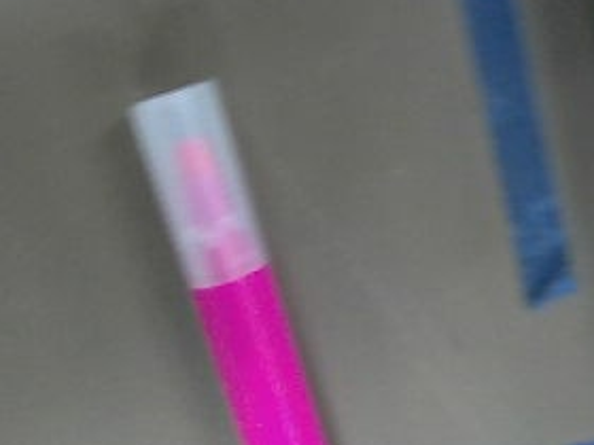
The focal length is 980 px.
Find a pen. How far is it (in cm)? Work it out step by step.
Location: (181, 128)
Opposite edges: (233, 416), (310, 392)
Size in pixels = √((310 − 233)² + (416 − 392)²) = 81 px
Physical size ≈ 1.6 cm
Distance from the camera = focal length × physical size ÷ size in pixels = 980 × 1.6 ÷ 81 = 19.4 cm
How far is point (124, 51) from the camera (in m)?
0.184
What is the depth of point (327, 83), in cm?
18.6
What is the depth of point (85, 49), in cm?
18.4
